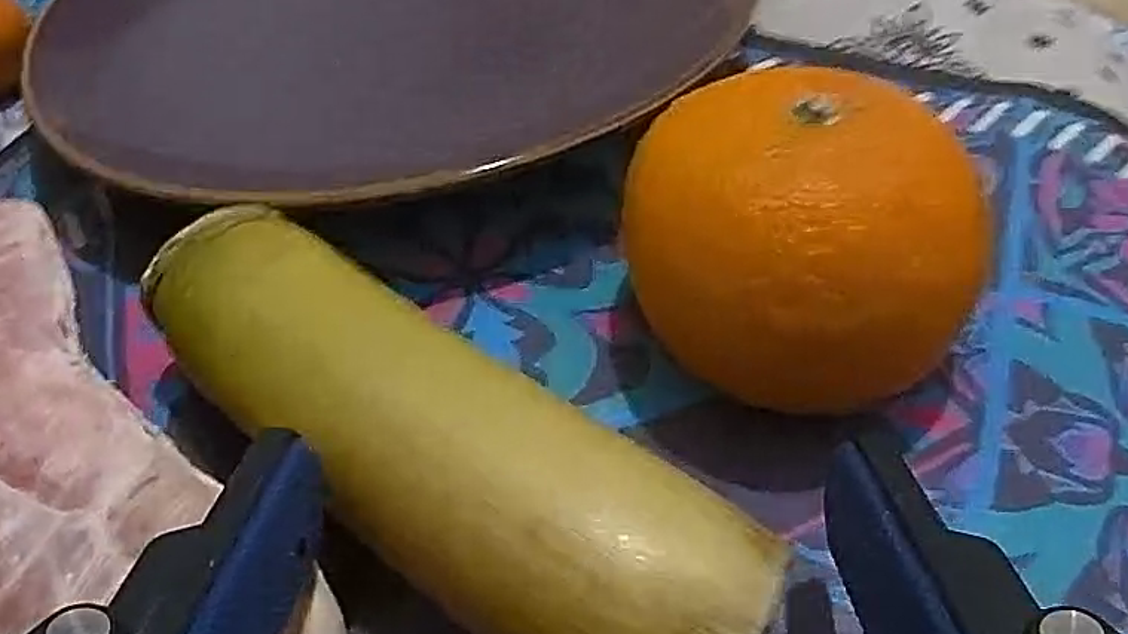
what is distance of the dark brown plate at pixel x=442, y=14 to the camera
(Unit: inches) 9.4 inches
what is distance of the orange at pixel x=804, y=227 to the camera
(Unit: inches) 5.1 inches
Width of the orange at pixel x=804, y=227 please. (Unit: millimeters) 60 millimeters
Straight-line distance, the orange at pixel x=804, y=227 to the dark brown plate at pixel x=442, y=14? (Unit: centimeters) 14.0 centimeters
